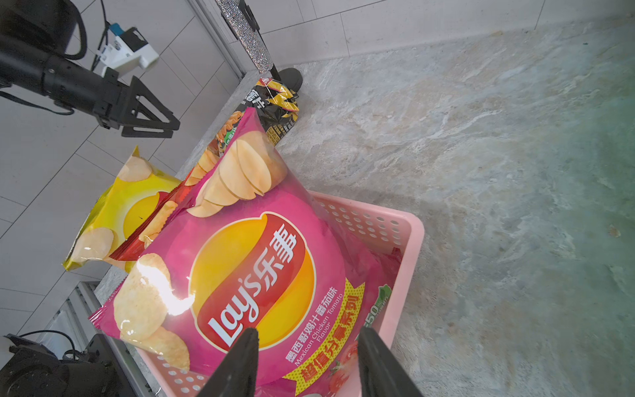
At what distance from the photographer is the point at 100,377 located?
1.169ft

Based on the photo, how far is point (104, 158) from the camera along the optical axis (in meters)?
0.540

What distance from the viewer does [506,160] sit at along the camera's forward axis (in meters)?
0.277

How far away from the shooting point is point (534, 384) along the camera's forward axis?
189 millimetres

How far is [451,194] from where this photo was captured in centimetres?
28.7

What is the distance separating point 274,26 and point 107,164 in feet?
1.721

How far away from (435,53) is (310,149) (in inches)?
11.17

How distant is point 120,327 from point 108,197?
177 mm

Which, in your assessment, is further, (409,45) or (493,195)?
(409,45)

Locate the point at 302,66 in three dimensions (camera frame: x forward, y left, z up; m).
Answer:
(0.606, 0.018, 0.360)

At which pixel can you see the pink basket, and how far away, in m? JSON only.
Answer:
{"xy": [409, 247], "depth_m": 0.200}

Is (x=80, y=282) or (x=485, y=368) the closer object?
(x=485, y=368)

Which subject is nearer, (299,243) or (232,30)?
(299,243)

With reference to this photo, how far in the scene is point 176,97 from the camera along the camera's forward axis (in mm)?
627

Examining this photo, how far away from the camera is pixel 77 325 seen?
0.488 m

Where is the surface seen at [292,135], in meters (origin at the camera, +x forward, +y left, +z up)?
(0.487, 0.037, 0.148)

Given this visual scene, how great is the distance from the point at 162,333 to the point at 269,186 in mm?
124

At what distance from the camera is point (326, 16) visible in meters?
0.486
